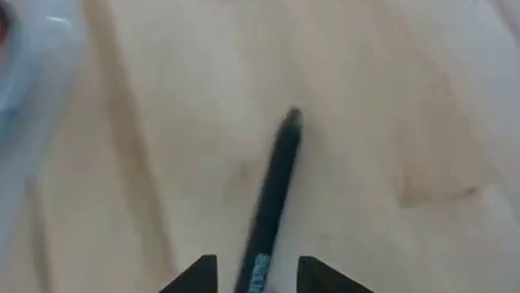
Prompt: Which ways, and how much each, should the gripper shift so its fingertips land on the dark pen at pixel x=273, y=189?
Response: 9 millimeters right, then 9 millimeters up, then 46 millimeters forward

